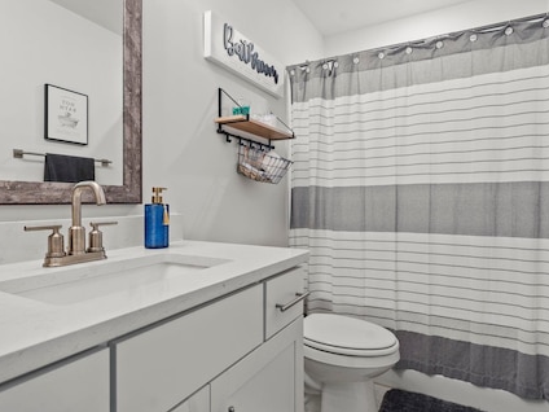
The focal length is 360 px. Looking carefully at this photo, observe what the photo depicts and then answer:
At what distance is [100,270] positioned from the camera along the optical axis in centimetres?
98

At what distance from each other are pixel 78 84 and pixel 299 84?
151cm

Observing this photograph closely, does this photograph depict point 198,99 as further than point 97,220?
Yes

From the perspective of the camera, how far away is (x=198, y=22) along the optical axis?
1.62 m

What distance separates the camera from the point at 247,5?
1.98 m

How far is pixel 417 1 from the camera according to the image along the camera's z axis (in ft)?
8.00

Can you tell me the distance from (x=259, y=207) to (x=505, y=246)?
4.15 feet

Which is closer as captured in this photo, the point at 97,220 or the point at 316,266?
the point at 97,220

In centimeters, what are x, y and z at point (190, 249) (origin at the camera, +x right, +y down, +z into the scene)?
(-29, 15, 125)

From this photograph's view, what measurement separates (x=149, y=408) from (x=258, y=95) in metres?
1.77

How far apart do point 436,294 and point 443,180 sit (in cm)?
61

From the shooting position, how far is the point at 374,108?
2133mm

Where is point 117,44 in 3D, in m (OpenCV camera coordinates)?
(-0.53, -0.54, 1.24)

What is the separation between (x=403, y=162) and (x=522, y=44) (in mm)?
766

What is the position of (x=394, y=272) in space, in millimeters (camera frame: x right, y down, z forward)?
(672, 376, 2038)

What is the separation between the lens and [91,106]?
1162mm

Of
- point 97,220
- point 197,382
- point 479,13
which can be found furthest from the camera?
point 479,13

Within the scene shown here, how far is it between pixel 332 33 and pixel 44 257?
103 inches

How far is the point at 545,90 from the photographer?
5.64 feet

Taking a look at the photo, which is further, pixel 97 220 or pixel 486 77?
pixel 486 77

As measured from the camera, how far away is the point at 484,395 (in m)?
1.85

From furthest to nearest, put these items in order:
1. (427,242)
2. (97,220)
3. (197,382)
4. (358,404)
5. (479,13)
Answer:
(479,13) > (427,242) > (358,404) > (97,220) > (197,382)

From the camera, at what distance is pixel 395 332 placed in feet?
6.68
